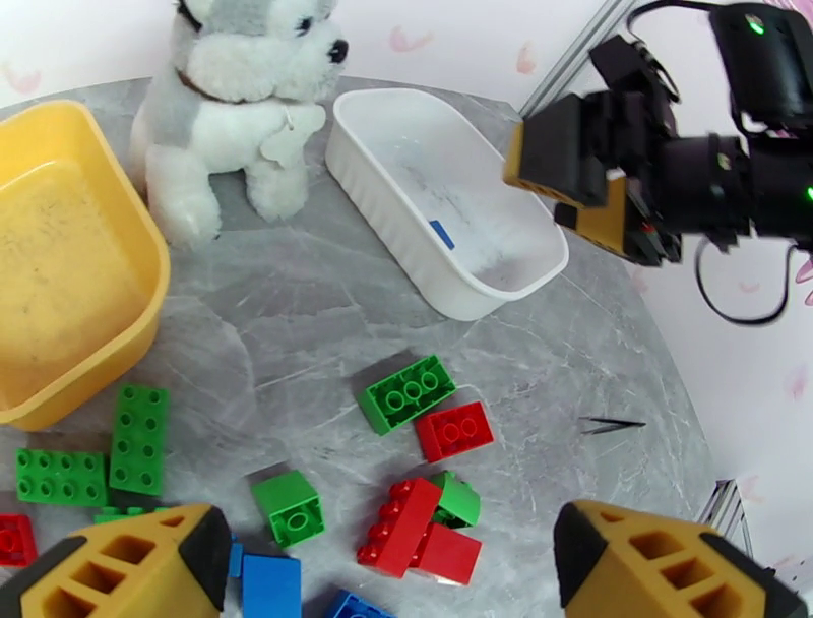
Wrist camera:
- the blue brick near 272,580 offset from gripper (L/R): 2.6 in left
- measured fingertip distance to the yellow plastic tub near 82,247: 11.7 in
- Image vertical correction to aim the jaws at the blue brick near 272,580: Down
- the green cube near 286,498 lateral offset from jaws: 2.4 in left
